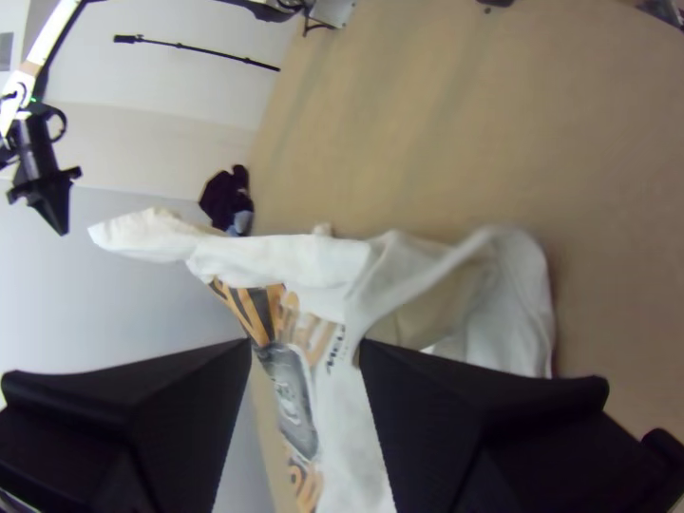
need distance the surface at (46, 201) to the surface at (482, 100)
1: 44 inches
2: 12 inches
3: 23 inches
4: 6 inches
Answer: 3
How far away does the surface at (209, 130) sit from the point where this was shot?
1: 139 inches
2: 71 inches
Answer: 2
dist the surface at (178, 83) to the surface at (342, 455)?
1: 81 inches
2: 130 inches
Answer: 1
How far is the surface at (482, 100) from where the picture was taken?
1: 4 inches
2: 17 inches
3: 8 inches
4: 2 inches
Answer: 3
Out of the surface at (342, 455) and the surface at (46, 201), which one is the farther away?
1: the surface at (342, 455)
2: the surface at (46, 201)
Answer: 2
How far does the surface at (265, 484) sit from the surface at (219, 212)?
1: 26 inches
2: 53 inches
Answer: 1
